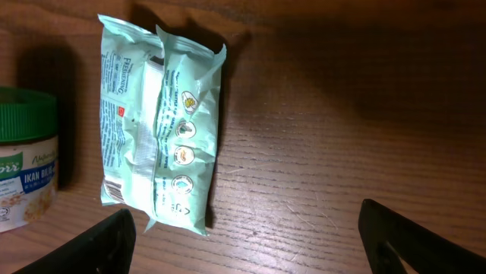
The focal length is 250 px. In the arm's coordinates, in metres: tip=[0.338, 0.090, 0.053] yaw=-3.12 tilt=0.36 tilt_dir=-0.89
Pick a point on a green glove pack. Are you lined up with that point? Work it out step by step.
Green glove pack: pixel (161, 71)
Spot straight below the gripper: (264, 176)
Gap right in the picture ~ -0.053 m
Gap up in the picture ~ 0.063 m
Picture right, in the arm's axes = (cos(yaw), sin(yaw)) = (cos(-3.12), sin(-3.12)) = (-1.000, -0.022)
Picture up, in the arm's axes = (-sin(yaw), cos(yaw)) = (0.022, -1.000)
Move = gap right * picture right + gap up * picture up = -0.053 * (-1.000, -0.022) + 0.063 * (0.022, -1.000) = (0.054, -0.062) m
Goal = tip + move = (0.338, 0.090) + (0.054, -0.062) = (0.392, 0.028) m
Length of the move = sqrt(0.054**2 + (-0.062)**2) = 0.082 m
Lined up (within 0.02 m)? 0.082 >= 0.02, so no
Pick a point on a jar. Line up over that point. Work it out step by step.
Jar: pixel (27, 106)
Spot straight below the gripper: (264, 176)
Gap right in the picture ~ -0.138 m
Gap up in the picture ~ 0.044 m
Picture right, in the arm's axes = (cos(yaw), sin(yaw)) = (cos(-3.12), sin(-3.12)) = (-1.000, -0.022)
Picture up, in the arm's axes = (-sin(yaw), cos(yaw)) = (0.022, -1.000)
Move = gap right * picture right + gap up * picture up = -0.138 * (-1.000, -0.022) + 0.044 * (0.022, -1.000) = (0.139, -0.041) m
Goal = tip + move = (0.338, 0.090) + (0.139, -0.041) = (0.477, 0.049) m
Length of the move = sqrt(0.139**2 + (-0.041)**2) = 0.145 m
Lined up before the move (within 0.02 m)? 0.145 >= 0.02, so no
